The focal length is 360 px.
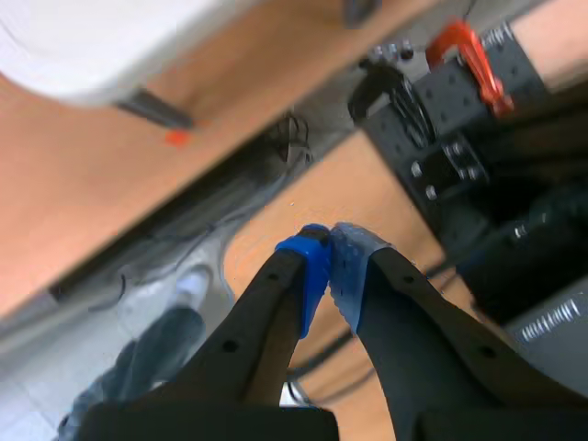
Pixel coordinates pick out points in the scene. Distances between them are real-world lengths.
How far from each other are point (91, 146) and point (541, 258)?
55.5cm

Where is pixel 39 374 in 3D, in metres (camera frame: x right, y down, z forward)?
(-0.921, 0.525, 1.277)

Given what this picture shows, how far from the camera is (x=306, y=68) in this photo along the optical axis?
0.42 meters

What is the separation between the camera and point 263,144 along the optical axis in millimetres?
598

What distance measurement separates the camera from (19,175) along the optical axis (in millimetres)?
450

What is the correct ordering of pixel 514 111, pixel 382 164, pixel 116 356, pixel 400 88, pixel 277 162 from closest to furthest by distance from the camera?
pixel 514 111 → pixel 400 88 → pixel 382 164 → pixel 277 162 → pixel 116 356

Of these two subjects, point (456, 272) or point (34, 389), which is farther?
point (34, 389)

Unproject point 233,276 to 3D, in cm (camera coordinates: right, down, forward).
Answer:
(-7.6, 5.9, 43.7)

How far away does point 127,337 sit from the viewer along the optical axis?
1260 millimetres

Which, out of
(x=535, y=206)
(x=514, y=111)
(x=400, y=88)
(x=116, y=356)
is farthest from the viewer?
(x=116, y=356)

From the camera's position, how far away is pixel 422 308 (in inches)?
3.06

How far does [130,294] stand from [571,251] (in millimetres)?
1237

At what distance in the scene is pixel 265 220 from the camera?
42.6 centimetres

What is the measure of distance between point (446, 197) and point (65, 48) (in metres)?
0.37

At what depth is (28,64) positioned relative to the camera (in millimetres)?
210

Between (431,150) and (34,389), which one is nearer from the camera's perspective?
(431,150)

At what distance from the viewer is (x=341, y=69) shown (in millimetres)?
427

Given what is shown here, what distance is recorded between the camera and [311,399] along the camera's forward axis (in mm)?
449

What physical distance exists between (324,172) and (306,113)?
823 millimetres

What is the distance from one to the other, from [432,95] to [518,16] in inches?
5.32

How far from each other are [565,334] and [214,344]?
0.41m

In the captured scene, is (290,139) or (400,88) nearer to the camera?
(400,88)

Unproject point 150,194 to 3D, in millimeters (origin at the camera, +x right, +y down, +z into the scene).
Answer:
(-182, -42, 448)
